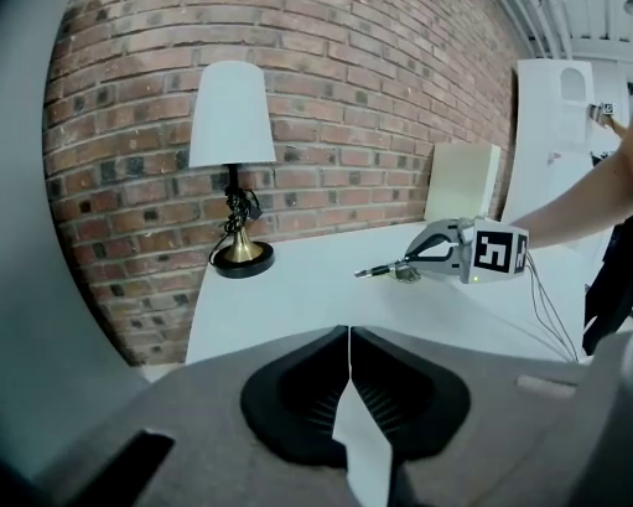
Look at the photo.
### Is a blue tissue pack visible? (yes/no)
No.

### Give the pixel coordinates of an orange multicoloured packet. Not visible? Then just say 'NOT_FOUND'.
NOT_FOUND

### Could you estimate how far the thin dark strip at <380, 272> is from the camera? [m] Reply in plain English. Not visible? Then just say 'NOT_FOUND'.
The range from the camera to the thin dark strip at <380, 272> is 0.372 m.

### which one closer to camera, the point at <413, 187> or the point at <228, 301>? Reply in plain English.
Of the two, the point at <413, 187> and the point at <228, 301>, the one nearest the camera is the point at <228, 301>.

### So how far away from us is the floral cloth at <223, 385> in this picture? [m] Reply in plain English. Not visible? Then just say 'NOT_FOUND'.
NOT_FOUND

